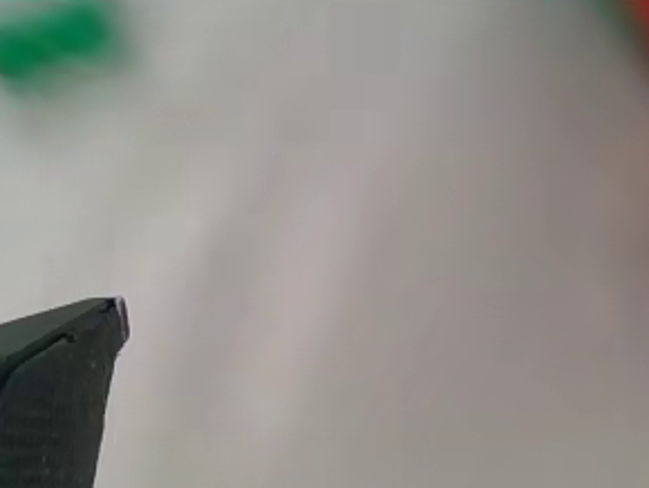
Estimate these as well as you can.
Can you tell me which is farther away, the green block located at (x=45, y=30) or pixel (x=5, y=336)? The green block located at (x=45, y=30), I'd say.
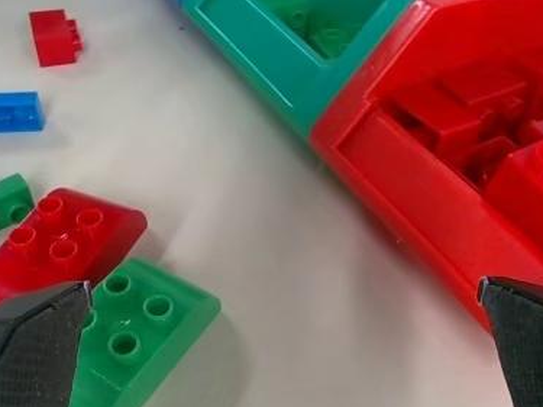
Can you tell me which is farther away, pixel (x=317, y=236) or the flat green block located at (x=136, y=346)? Pixel (x=317, y=236), I'd say.
